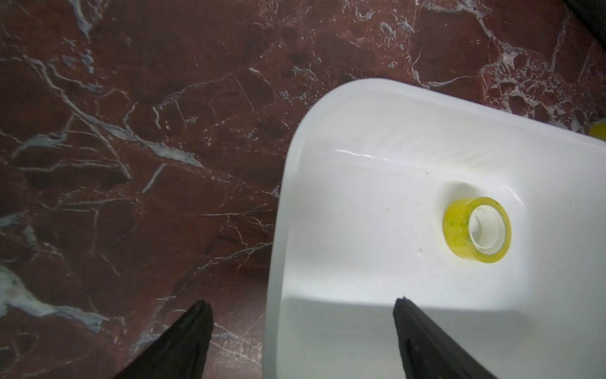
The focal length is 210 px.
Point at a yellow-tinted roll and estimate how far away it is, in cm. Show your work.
Location: (457, 215)
Edges: (442, 230), (510, 230)
Size in the image = 510 − 442 = 68 px
True size ≈ 5.5 cm
Distance = focal length × true size / size in the image = 210 × 5.5 / 68 = 17.0 cm
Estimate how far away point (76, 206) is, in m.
0.128
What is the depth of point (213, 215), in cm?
14.4
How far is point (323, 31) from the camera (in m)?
0.174
